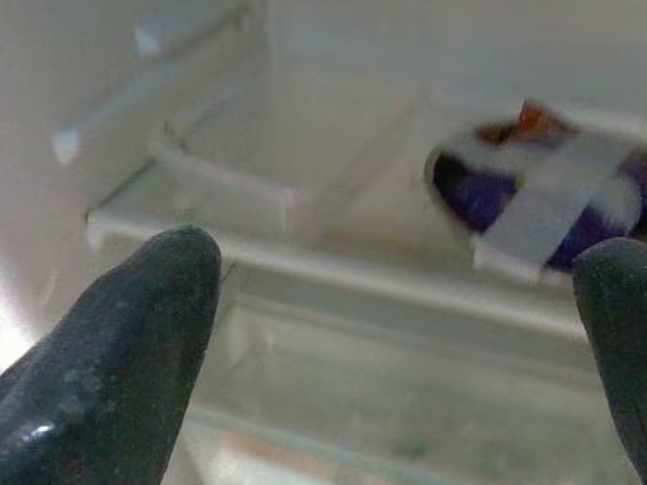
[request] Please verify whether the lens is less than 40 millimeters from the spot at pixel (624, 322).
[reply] No
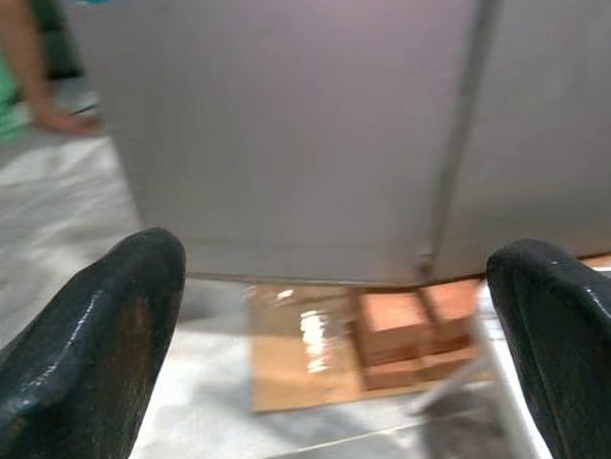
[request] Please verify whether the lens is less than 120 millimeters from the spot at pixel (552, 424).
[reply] Yes
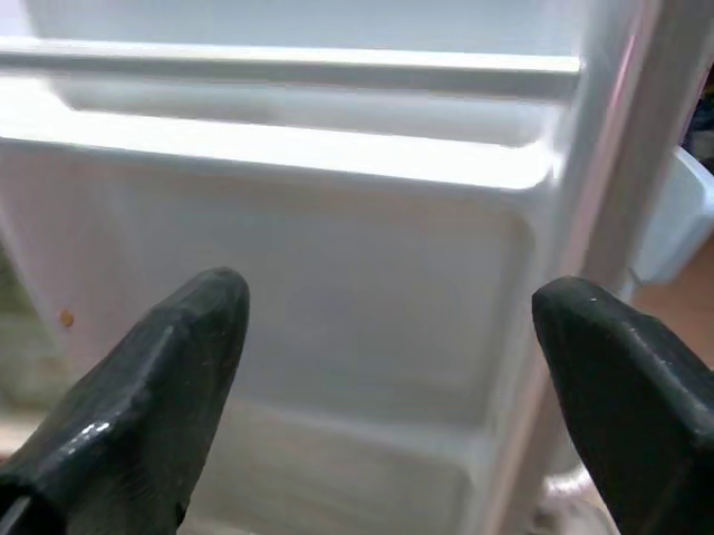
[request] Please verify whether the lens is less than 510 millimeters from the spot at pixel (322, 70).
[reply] Yes
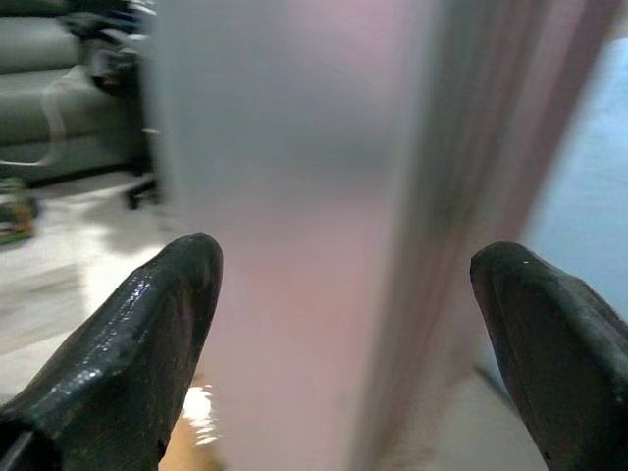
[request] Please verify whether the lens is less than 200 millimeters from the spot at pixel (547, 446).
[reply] Yes
